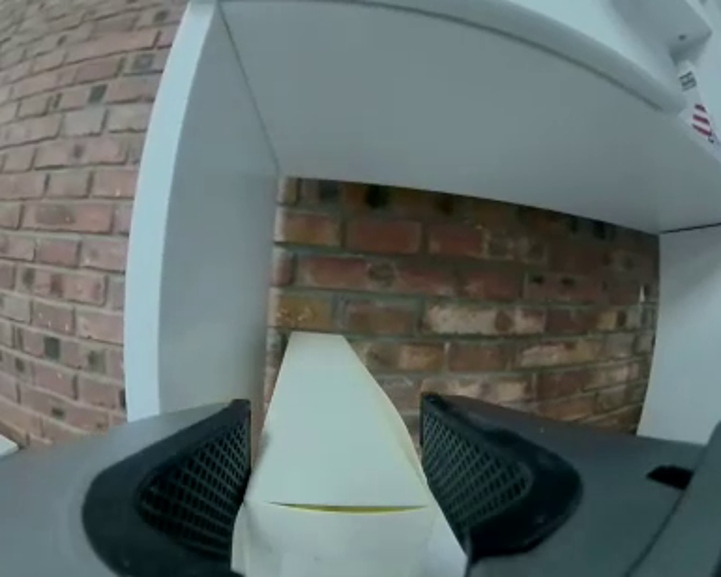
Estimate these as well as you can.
* **the brick wall located at 469,287 depth from viewpoint:** 42.5 centimeters
* **the point at 169,32 depth estimate:** 32.9 centimeters
* **the point at 572,216 to the brick wall located at 469,287 dist:** 25.7 centimeters
